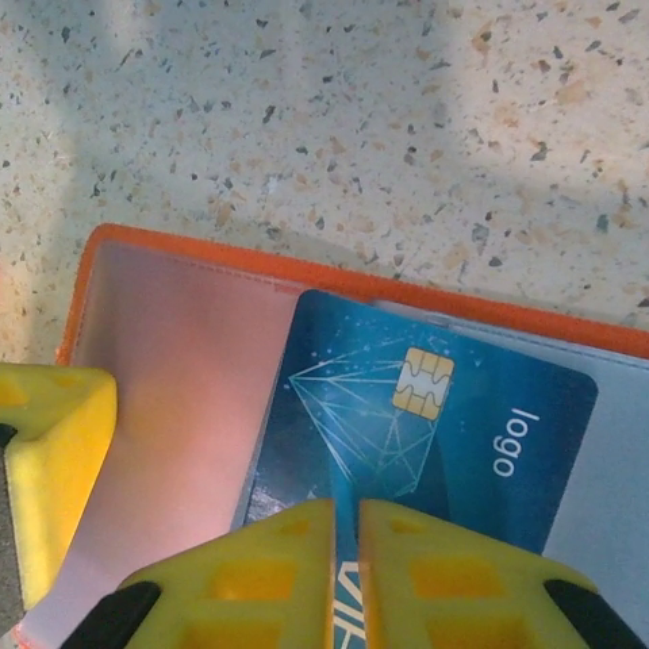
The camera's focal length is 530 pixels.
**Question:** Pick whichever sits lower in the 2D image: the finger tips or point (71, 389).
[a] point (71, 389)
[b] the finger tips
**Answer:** [b]

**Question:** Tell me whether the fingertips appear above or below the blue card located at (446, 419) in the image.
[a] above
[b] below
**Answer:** [b]

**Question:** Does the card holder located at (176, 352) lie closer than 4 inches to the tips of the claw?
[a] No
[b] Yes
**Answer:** [b]

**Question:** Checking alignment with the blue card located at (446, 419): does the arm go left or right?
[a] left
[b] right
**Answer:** [b]

